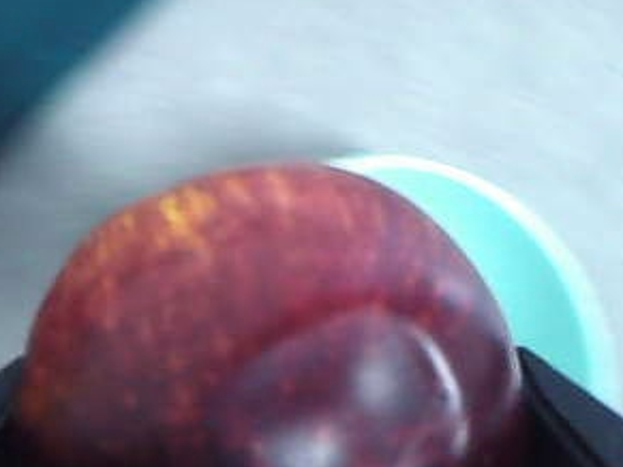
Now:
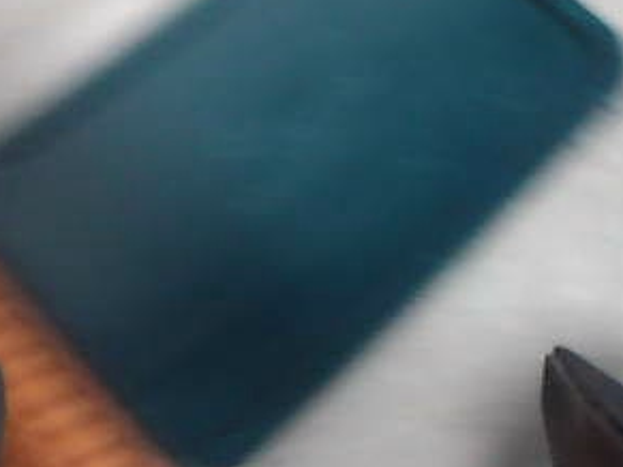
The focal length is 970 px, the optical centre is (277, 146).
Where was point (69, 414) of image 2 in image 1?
out of view
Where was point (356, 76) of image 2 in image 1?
out of view
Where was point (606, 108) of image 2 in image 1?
out of view
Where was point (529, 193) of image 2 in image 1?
out of view
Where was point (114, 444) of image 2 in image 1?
out of view
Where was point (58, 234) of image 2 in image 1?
out of view
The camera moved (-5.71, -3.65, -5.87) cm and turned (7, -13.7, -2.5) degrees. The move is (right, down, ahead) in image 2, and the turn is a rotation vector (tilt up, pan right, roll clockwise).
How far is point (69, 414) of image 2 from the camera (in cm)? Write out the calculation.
Match in image 1: out of view, so can't triangulate
Depth ~ 29.9 cm
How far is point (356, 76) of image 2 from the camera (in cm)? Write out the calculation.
Match in image 1: out of view, so can't triangulate
Depth ~ 42.5 cm
